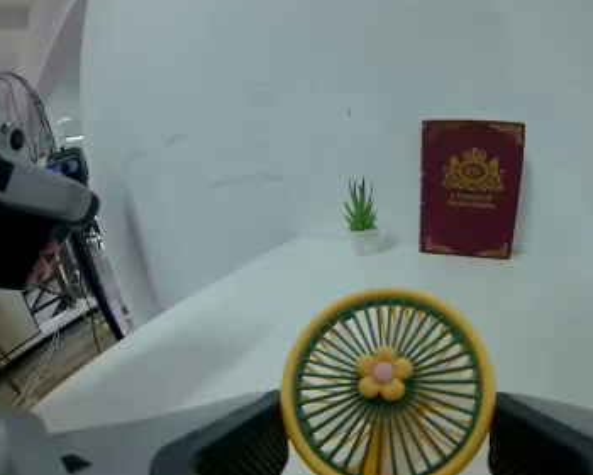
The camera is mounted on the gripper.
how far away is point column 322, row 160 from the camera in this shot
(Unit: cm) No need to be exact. roughly 51 cm
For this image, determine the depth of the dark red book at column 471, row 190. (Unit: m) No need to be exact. roughly 0.32 m
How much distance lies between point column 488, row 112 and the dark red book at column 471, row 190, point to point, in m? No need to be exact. roughly 0.13 m
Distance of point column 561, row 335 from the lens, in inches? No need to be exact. roughly 6 in
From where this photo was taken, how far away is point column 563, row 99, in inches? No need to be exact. roughly 9 in
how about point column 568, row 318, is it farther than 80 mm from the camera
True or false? true
